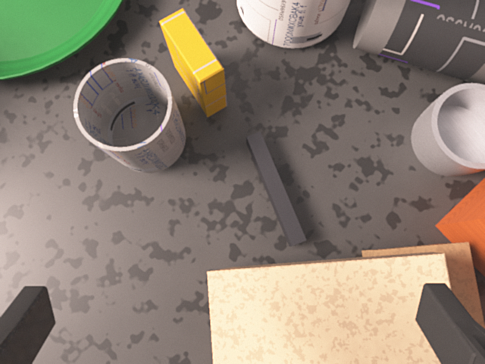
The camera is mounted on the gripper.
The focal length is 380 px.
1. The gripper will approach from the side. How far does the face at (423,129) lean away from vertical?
around 2°
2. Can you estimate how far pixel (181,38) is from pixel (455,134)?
around 17.5 cm
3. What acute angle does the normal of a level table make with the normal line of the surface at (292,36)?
around 90°
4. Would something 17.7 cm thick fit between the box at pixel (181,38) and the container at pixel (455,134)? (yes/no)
no
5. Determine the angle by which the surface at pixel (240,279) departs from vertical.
around 71°
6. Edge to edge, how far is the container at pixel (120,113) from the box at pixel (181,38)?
around 1.4 cm
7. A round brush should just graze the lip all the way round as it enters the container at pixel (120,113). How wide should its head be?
around 4.5 cm
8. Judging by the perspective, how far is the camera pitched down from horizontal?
around 79°
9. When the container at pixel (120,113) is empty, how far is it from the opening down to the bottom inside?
around 5.1 cm
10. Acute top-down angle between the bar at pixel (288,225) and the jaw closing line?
around 69°
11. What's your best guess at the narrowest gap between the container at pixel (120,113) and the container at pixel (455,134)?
around 14.2 cm
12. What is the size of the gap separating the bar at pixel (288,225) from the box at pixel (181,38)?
around 2.8 cm
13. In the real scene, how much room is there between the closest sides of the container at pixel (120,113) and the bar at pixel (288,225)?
around 3.8 cm
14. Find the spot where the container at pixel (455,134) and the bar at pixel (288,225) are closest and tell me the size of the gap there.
around 8.7 cm
